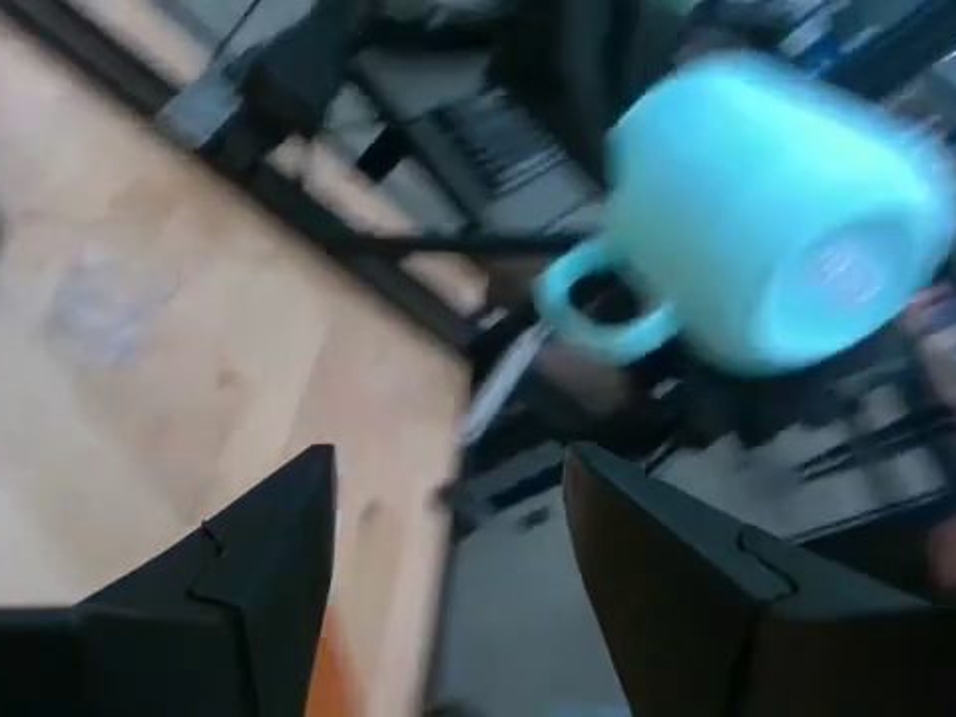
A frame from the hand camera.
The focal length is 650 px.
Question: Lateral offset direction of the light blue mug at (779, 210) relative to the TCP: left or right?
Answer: Right

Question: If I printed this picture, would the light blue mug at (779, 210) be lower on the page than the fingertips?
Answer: No

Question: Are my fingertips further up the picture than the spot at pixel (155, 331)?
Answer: No

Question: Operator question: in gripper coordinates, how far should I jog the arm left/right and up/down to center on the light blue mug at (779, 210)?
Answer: 11 cm to the right; 3 cm up

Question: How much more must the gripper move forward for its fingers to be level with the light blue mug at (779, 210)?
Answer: About 11 cm

